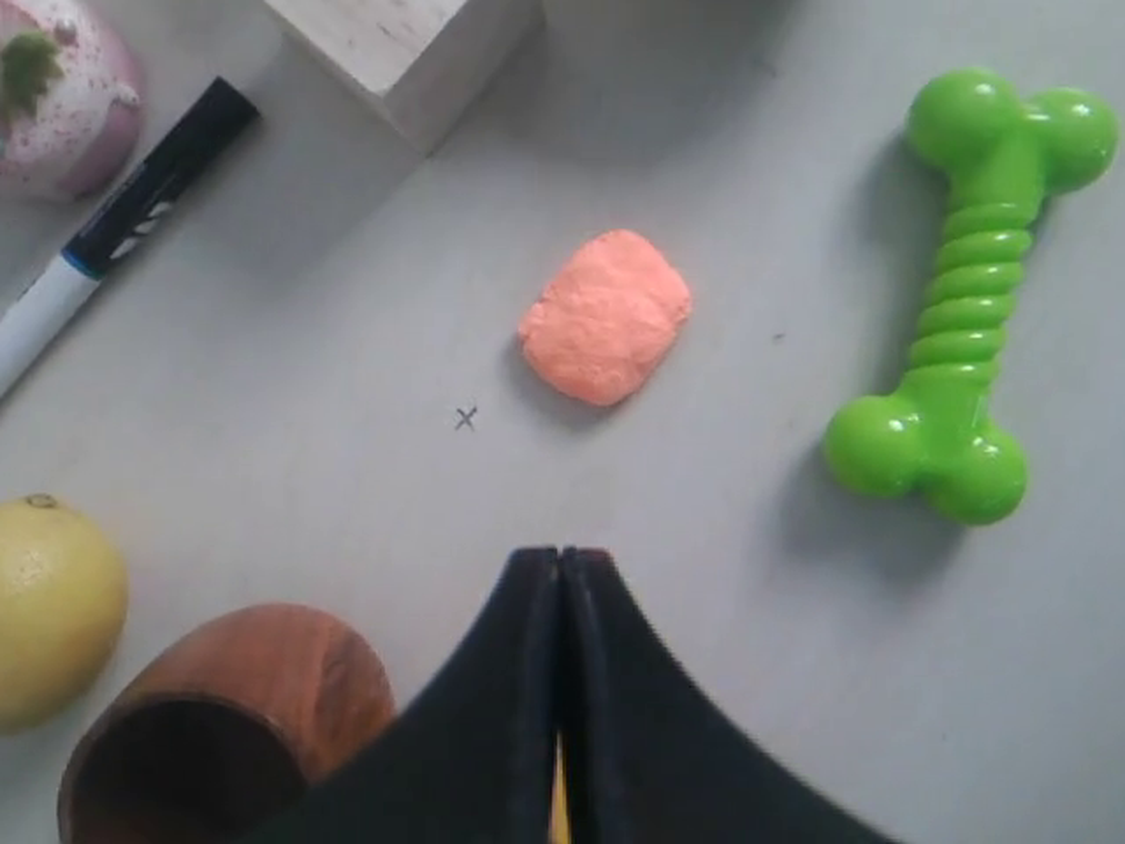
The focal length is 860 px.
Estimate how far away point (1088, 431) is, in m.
0.281
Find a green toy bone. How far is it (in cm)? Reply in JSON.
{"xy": [1009, 150], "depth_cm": 25.3}
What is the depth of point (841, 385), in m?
0.283
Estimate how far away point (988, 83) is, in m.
0.255
